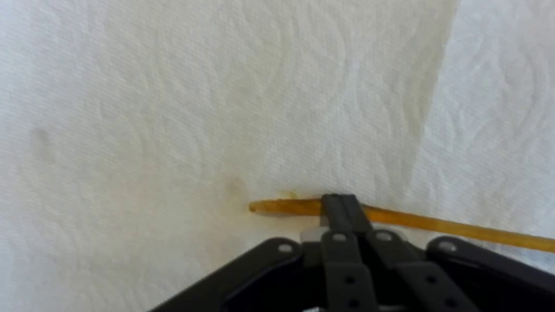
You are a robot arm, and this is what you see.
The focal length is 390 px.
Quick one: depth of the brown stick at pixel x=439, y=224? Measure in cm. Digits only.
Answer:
16.7
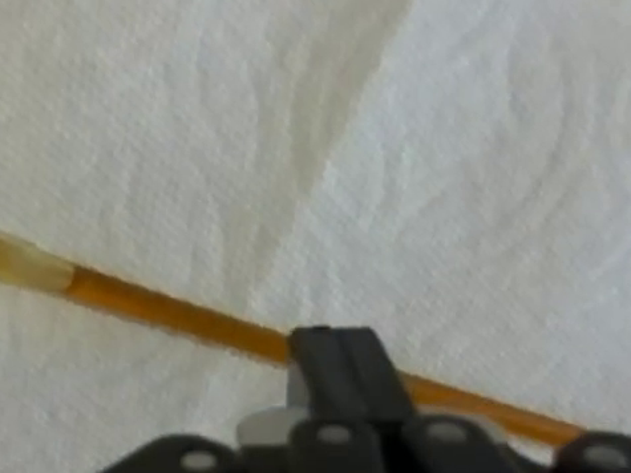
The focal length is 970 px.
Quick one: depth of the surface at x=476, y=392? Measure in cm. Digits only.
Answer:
19.9
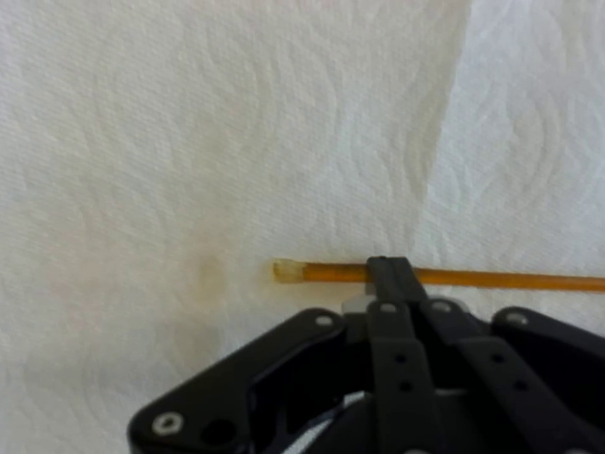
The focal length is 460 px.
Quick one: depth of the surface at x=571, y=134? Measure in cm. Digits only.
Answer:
16.2
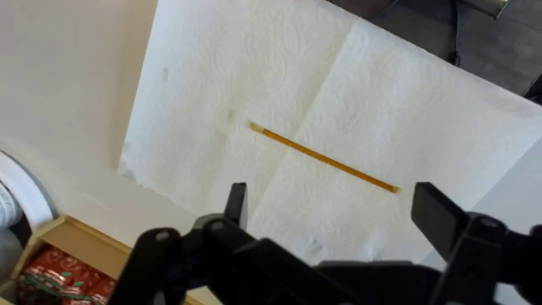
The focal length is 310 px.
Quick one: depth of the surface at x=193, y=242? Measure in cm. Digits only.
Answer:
11.3
